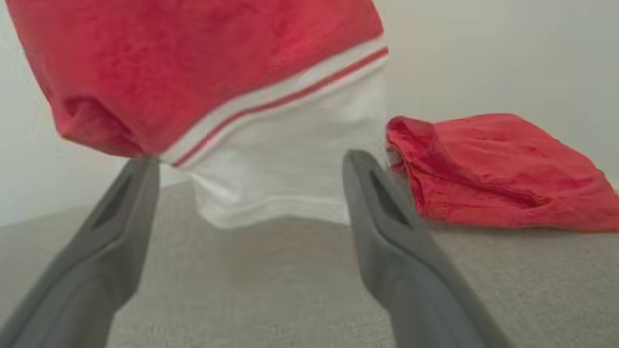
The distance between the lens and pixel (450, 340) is 2.7 inches.
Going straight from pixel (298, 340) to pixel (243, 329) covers 1.5 inches.
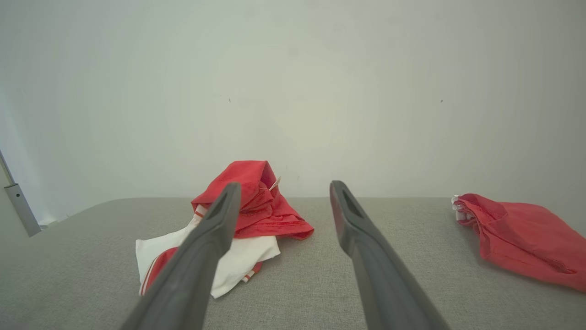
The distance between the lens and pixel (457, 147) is 22.8 inches.
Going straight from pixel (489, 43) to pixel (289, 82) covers 19.2 inches.
